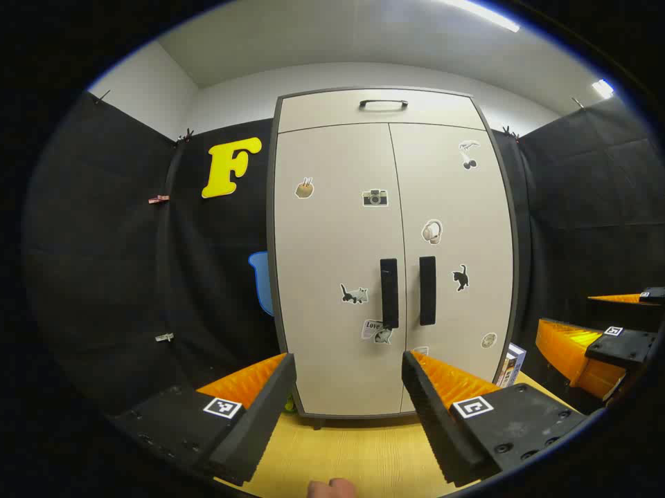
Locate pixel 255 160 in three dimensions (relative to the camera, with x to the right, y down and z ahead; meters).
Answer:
(-0.343, -0.442, 0.870)

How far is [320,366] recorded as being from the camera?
43.3cm

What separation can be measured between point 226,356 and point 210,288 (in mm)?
377

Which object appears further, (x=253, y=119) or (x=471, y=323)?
(x=253, y=119)

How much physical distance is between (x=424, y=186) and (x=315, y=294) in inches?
12.91

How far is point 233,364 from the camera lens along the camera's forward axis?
0.844 metres

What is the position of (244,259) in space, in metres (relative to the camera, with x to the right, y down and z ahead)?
(-0.355, 0.048, 0.847)

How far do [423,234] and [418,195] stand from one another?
0.088 metres

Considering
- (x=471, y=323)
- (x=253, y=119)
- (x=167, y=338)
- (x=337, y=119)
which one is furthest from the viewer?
(x=253, y=119)

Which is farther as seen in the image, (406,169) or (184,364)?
(184,364)

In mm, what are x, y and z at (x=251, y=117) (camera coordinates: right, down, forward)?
(-431, -771, 909)

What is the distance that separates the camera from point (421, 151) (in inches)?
15.72

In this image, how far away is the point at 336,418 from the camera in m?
0.437

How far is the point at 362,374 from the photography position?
0.420 metres

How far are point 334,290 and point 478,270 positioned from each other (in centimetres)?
29.4

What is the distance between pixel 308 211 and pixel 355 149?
0.181 m

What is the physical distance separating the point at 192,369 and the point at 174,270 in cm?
58.3

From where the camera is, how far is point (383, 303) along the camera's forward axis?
0.378 meters

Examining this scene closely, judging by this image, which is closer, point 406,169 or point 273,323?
point 406,169

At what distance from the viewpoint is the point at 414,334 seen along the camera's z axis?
0.397 metres

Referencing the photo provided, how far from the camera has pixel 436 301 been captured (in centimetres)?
38.8

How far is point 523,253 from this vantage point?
821 mm

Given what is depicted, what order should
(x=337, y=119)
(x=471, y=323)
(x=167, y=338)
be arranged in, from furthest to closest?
1. (x=167, y=338)
2. (x=337, y=119)
3. (x=471, y=323)
